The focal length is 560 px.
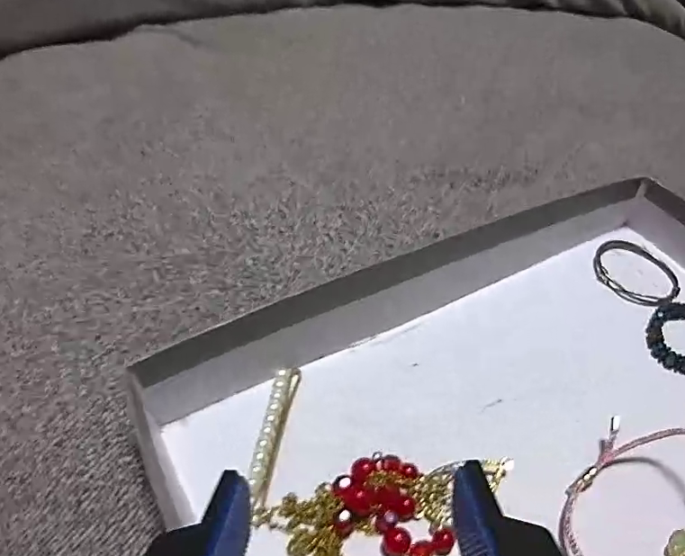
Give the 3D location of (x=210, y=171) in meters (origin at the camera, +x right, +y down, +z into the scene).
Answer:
(-0.080, -0.066, 0.329)

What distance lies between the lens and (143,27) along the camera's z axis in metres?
0.543

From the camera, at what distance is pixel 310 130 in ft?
1.223

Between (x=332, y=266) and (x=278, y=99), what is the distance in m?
0.199

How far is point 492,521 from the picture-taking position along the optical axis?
0.092m

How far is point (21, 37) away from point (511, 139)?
0.520 m

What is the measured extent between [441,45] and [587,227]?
1.093 ft

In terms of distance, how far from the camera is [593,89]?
1.606ft

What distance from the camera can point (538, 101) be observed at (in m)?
0.448

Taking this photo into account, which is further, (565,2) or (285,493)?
(565,2)

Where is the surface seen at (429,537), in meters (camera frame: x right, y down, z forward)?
(0.029, 0.085, 0.167)

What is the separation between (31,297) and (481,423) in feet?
0.706

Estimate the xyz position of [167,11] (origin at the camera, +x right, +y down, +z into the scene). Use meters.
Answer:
(-0.194, -0.304, 0.552)

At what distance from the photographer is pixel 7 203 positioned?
302 millimetres

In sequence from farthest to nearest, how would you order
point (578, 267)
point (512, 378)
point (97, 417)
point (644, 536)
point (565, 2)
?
point (565, 2), point (578, 267), point (512, 378), point (97, 417), point (644, 536)

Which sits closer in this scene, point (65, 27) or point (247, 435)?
point (247, 435)

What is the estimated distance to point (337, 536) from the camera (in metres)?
0.166

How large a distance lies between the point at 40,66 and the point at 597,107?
1.751ft

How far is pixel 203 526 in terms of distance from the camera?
0.093 meters

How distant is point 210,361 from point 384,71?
35.3 centimetres

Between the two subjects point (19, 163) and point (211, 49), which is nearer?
point (19, 163)

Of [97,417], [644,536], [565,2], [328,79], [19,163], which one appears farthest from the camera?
[565,2]

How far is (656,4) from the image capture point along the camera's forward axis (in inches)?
30.47
